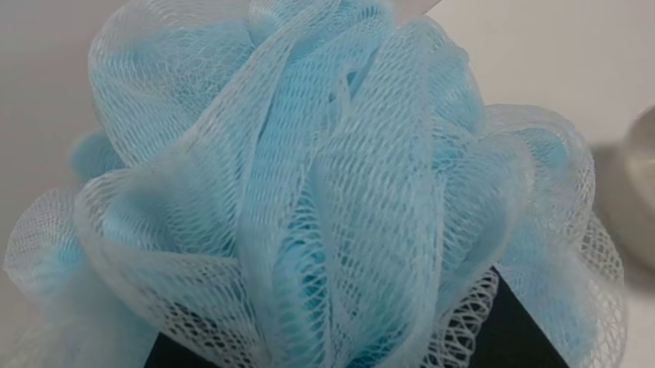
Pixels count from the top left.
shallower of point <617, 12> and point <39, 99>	point <39, 99>
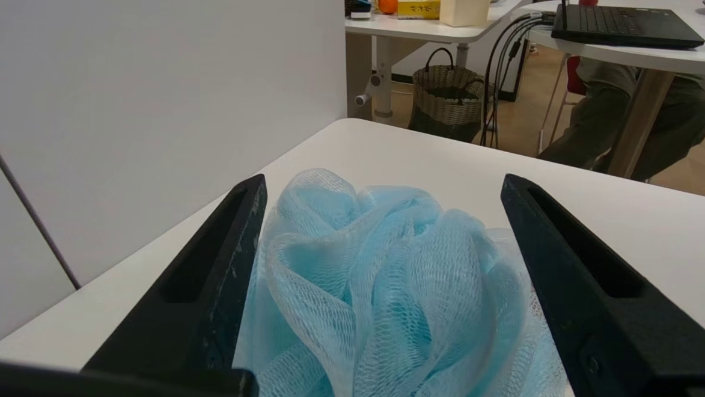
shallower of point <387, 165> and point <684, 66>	point <387, 165>
